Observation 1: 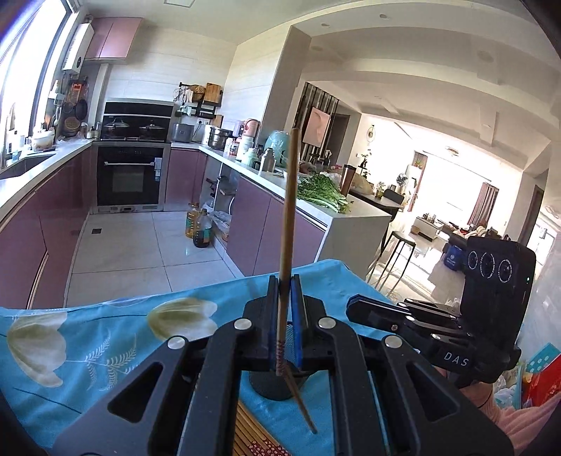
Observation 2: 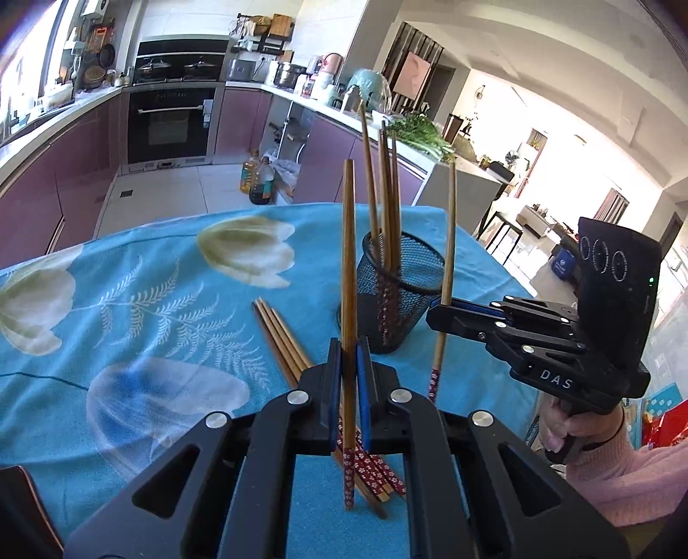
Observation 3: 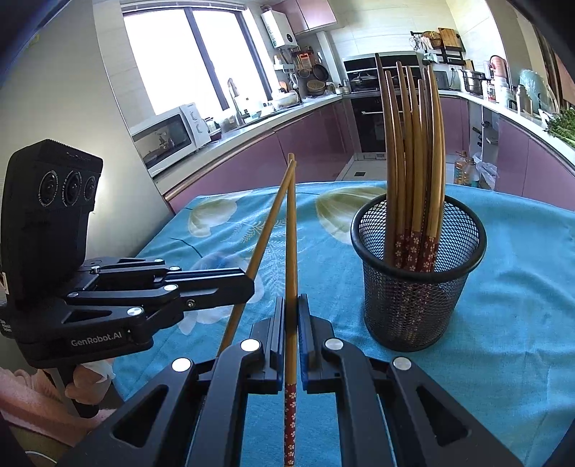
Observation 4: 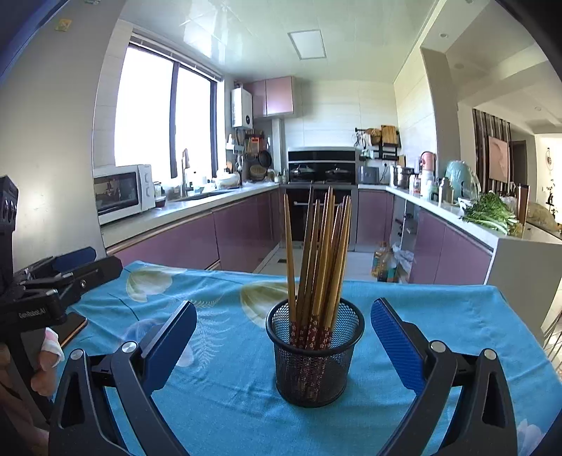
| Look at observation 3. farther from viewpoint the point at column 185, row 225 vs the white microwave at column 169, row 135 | The white microwave at column 169, row 135. |
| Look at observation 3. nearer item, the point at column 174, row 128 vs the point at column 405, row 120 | The point at column 405, row 120. |
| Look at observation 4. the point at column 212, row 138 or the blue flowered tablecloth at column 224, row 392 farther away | The point at column 212, row 138. |
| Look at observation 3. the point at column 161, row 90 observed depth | 1.00m. |
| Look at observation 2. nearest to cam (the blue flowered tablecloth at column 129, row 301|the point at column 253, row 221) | The blue flowered tablecloth at column 129, row 301. |
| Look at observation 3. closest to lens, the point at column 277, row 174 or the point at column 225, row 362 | The point at column 225, row 362. |
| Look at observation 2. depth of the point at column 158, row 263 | 0.23m. |
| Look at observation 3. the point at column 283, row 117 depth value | 1.10m. |
